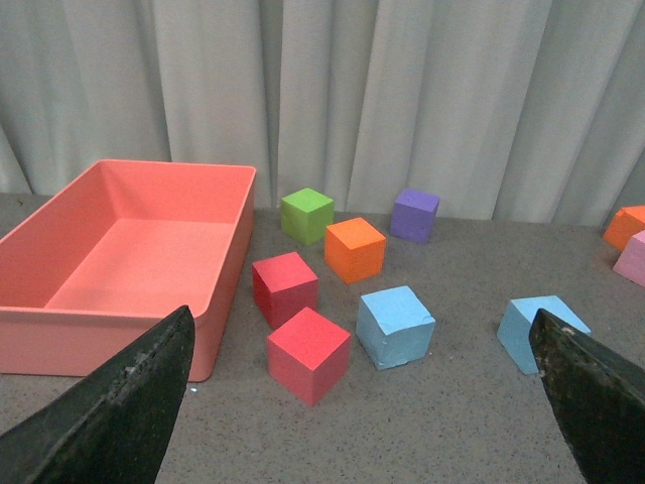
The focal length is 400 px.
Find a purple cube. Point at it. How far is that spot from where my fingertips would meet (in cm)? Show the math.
Where the fingertips would meet: pixel (362, 321), depth: about 10.2 cm
Purple cube: pixel (415, 207), depth: about 62.9 cm
Ahead = object depth - fingertip depth = 62.9 - 10.2 = 52.7 cm
Right of the fingertips: about 13.6 cm
Down from the fingertips: about -8.2 cm
Distance = sqrt(ahead^2 + right^2 + down^2) = sqrt(52.7^2 + 13.6^2 + (-8.2)^2) = 55.0 cm
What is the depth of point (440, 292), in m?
0.55
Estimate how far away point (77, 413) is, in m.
0.06
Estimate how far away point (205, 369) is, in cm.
40.0
